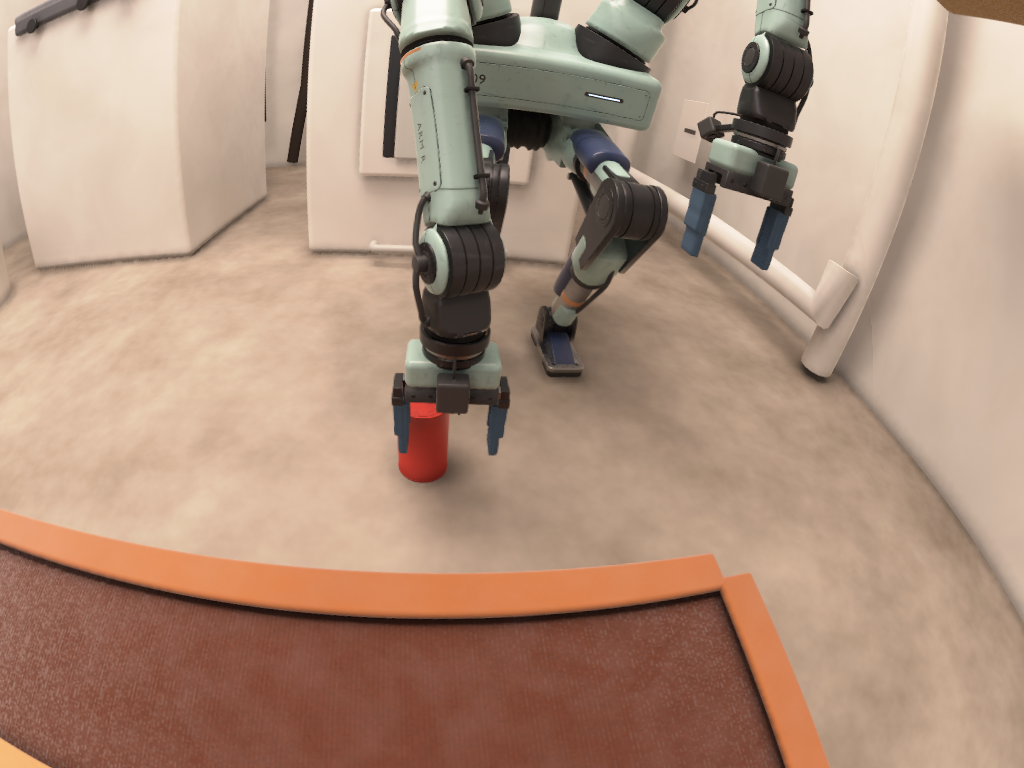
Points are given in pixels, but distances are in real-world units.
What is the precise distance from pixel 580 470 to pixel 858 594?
0.498 metres

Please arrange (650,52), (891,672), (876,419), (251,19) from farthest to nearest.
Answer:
(251,19), (876,419), (650,52), (891,672)

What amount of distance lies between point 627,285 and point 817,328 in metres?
0.563

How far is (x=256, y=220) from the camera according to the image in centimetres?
146.4

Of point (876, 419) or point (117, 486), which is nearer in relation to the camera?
point (117, 486)

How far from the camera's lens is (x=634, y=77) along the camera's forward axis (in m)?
0.606

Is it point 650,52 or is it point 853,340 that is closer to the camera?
point 650,52

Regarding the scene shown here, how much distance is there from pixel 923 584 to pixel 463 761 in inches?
31.09

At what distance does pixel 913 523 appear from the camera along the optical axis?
0.634 m

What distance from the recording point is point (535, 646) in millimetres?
389

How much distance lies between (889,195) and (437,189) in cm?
101.3

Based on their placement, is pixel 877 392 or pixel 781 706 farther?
pixel 877 392

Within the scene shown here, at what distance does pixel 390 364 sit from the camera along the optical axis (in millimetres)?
837

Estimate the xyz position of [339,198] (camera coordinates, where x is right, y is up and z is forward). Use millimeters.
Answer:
(-478, 514, 1143)

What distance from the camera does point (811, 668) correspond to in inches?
16.61

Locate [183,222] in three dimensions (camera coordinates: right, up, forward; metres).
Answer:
(-0.998, 0.491, 1.089)

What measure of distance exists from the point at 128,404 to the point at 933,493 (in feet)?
5.456

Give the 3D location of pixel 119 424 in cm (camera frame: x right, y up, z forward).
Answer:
(-68.0, -7.0, 59.1)

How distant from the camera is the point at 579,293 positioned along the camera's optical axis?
2.518ft

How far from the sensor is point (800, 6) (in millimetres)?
290

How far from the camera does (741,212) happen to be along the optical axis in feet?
4.974

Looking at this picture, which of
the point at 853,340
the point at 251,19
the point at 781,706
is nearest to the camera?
the point at 781,706

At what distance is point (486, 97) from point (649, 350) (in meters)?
0.641
